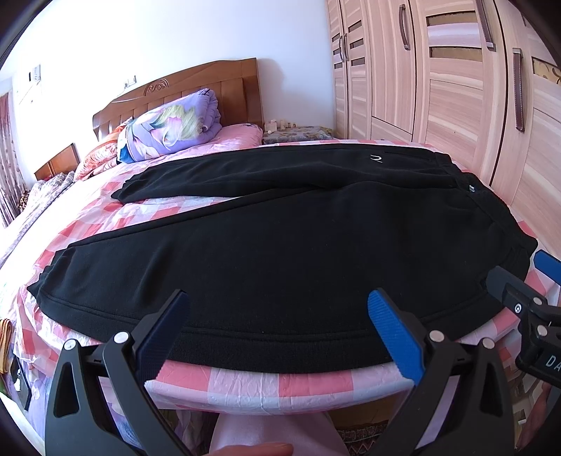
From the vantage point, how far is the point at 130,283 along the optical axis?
0.201 metres

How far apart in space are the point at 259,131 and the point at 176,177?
1228 mm

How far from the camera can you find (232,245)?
0.235 m

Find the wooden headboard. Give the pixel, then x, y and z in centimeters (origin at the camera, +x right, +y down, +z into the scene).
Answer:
(189,88), at (-72.4, -115.4, 136.1)

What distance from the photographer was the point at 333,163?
367 millimetres

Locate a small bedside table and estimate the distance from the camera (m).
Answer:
(298,133), 1.463 m

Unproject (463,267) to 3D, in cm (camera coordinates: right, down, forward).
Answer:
(19.7, 3.9, 16.6)

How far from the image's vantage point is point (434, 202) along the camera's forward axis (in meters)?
0.247

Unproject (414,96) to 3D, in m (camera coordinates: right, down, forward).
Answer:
(0.463, -0.458, 0.523)

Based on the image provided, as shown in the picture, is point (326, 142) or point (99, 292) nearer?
point (99, 292)

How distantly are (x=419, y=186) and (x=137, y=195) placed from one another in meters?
0.536

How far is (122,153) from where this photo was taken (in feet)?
3.598

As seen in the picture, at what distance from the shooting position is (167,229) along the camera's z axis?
0.269 m

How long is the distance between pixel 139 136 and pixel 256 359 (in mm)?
1434

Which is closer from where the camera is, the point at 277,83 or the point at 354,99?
the point at 354,99

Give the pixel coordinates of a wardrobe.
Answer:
(456, 88)

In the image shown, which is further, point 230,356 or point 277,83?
point 277,83

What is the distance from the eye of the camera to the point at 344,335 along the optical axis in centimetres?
14.7

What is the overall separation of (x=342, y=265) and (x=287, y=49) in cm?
182.6

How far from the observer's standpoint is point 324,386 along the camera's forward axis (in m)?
0.125

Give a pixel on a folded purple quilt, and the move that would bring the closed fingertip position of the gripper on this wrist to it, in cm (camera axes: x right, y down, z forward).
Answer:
(168, 126), offset (-65.0, -64.7, 91.6)
